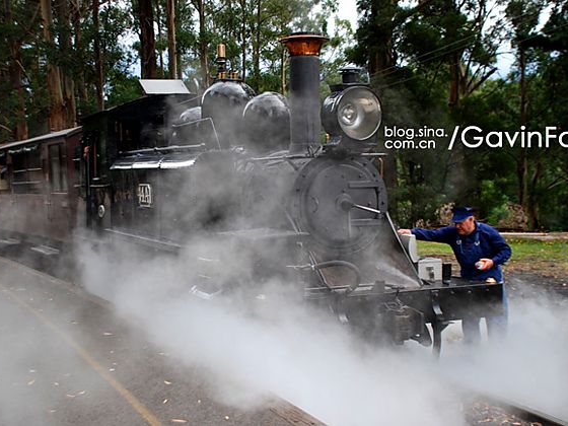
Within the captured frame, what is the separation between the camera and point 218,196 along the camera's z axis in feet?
21.1

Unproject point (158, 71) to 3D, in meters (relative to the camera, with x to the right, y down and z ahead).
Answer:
(-6.11, -6.90, 29.39)

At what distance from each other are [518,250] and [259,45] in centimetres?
2482

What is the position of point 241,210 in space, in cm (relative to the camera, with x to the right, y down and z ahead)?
(-43, -3, 624)

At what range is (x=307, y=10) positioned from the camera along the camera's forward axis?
18.2 m

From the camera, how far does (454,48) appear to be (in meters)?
21.7

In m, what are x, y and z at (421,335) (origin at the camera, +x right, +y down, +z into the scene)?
(1.19, 1.06, 5.27)

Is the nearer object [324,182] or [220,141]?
[324,182]

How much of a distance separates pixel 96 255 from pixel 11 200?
6.16 m

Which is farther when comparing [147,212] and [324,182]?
[147,212]

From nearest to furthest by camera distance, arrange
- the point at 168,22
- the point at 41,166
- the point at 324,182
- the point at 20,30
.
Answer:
the point at 324,182
the point at 41,166
the point at 168,22
the point at 20,30

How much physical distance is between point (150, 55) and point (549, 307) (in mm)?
15075

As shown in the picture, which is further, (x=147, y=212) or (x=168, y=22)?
(x=168, y=22)

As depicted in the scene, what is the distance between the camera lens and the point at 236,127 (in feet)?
22.9

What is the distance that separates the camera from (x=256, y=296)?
5.28 m

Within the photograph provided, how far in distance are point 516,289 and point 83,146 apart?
7197mm

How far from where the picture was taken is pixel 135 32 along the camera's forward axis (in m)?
26.6

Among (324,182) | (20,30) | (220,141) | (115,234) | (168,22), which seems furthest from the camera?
(20,30)

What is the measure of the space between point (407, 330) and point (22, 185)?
11.0 metres

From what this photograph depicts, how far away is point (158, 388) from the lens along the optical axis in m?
4.91

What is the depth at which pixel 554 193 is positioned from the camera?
2726cm

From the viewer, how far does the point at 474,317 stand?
5.46 m

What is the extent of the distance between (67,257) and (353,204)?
745 centimetres
